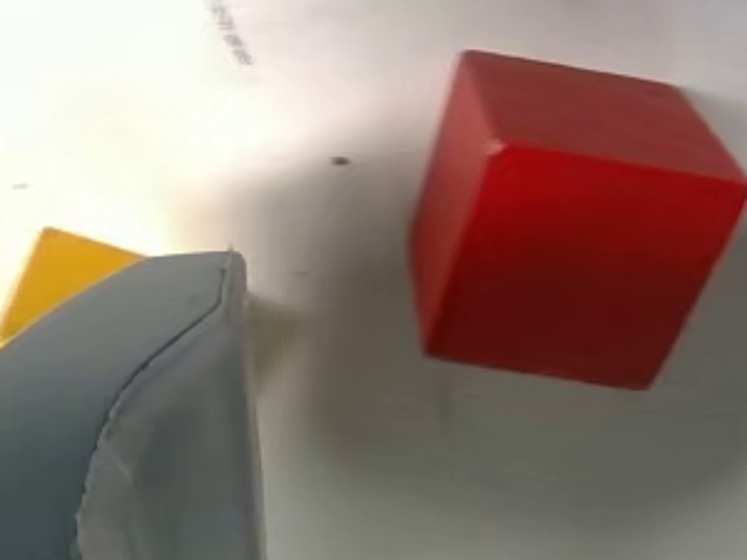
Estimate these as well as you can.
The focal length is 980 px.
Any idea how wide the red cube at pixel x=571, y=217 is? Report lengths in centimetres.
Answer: Just about 5.1 centimetres.
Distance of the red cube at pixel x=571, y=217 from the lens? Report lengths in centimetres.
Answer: It's roughly 14.5 centimetres from the lens.
